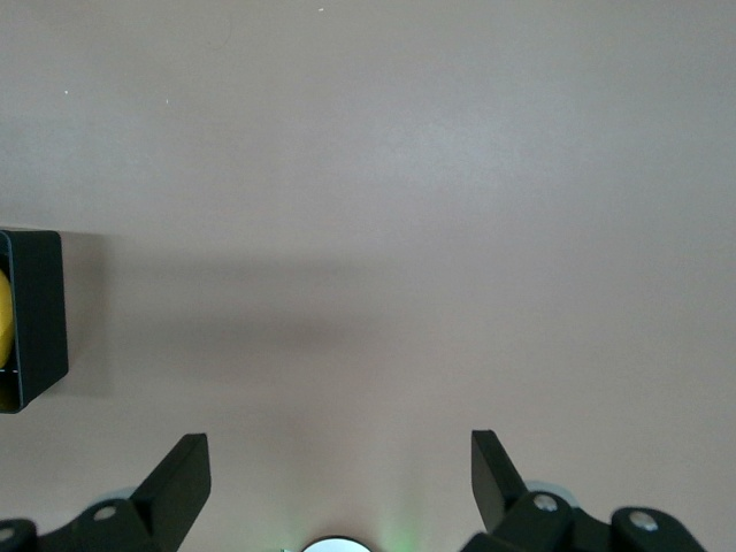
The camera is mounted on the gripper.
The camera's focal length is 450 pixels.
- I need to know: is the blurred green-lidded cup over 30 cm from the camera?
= no blurred green-lidded cup in view
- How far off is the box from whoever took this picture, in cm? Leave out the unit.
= 60
